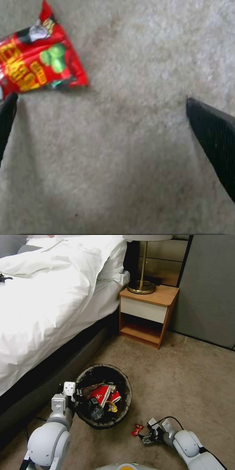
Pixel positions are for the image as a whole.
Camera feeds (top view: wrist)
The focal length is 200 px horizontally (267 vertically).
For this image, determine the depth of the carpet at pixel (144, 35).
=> roughly 14.3 cm
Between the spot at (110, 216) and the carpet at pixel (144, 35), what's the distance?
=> roughly 9.5 cm
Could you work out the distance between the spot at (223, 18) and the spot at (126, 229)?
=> roughly 12.7 cm
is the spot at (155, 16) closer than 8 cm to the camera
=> no
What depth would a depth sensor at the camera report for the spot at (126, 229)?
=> roughly 12.8 cm
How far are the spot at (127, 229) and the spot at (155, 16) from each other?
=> roughly 11.1 cm
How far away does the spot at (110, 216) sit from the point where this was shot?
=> roughly 12.8 cm
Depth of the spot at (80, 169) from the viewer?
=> roughly 12.9 cm
